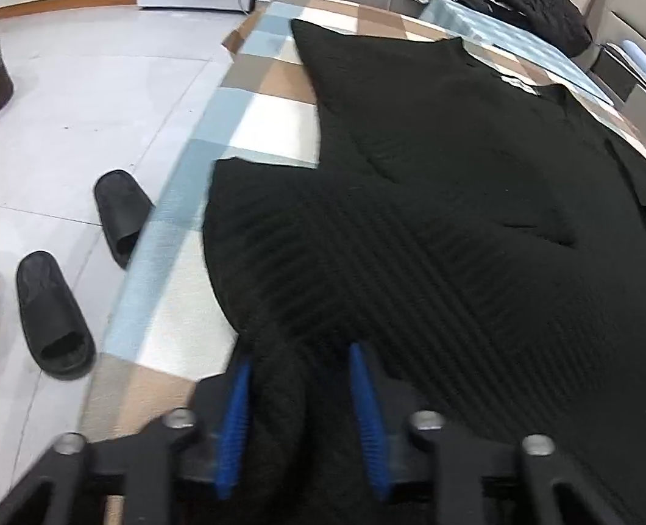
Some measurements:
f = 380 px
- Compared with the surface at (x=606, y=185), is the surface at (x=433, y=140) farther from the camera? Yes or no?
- no
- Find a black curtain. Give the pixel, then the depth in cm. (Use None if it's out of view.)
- None
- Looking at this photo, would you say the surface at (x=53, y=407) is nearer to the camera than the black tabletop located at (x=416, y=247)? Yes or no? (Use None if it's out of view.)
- None
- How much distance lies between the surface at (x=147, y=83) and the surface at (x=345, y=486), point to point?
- approximately 124.3 cm
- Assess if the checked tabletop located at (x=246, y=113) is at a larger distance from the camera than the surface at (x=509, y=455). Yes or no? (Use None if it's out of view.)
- yes
